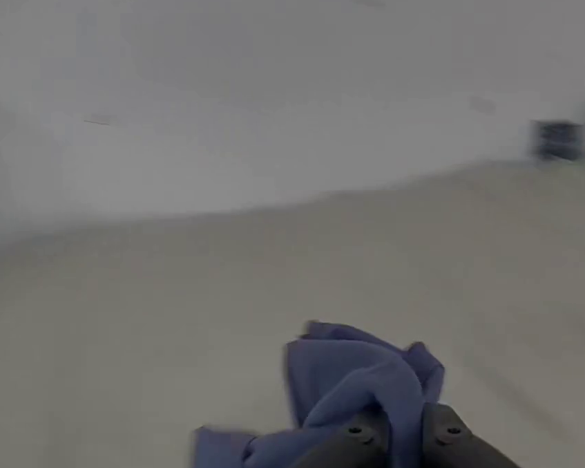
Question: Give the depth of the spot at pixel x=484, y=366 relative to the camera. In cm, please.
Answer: I'd say 39.2 cm.

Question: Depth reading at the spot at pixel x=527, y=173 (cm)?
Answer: Its depth is about 91.4 cm.

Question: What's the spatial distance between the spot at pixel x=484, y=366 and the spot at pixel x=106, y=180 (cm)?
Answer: That's roughly 91.0 cm.

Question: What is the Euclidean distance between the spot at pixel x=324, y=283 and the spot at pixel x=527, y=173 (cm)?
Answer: The distance is about 70.2 cm.

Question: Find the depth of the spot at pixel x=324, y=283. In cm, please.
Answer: It's 59.5 cm away.

